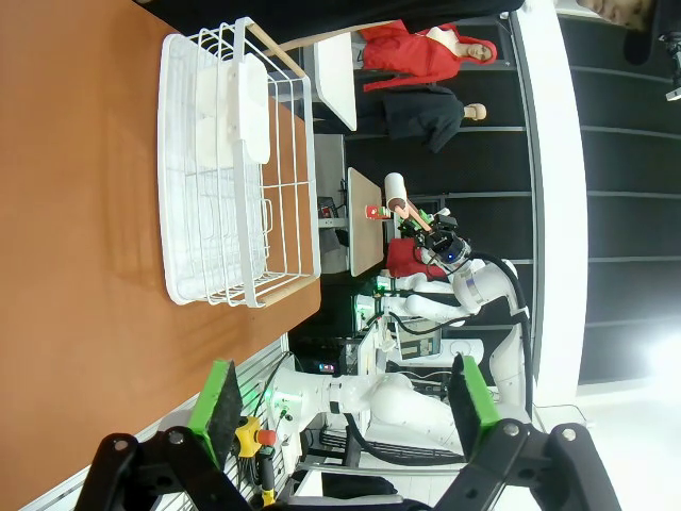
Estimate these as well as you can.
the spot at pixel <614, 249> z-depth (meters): 2.85
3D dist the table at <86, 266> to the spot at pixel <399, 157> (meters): 3.08
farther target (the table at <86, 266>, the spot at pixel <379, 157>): spot at pixel <379, 157>
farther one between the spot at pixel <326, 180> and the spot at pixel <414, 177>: spot at pixel <414, 177>
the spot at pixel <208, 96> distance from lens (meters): 0.56
